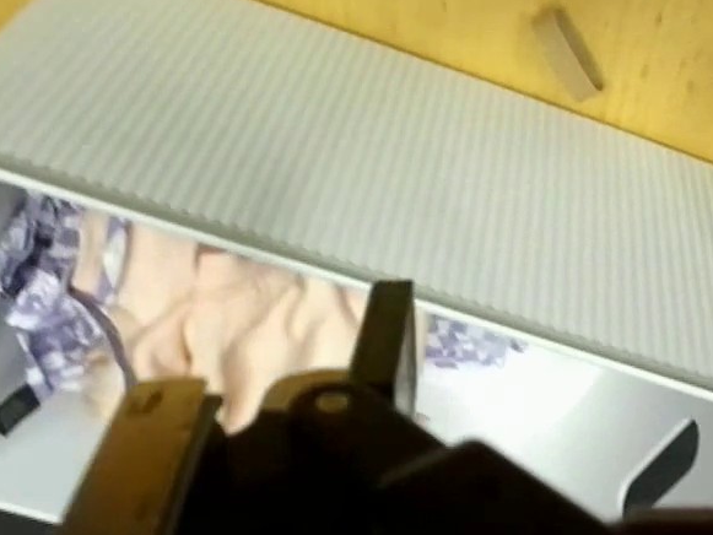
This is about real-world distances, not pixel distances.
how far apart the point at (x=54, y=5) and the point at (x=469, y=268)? 0.212 m
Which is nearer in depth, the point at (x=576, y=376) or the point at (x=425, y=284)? the point at (x=425, y=284)
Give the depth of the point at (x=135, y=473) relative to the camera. 0.103 m
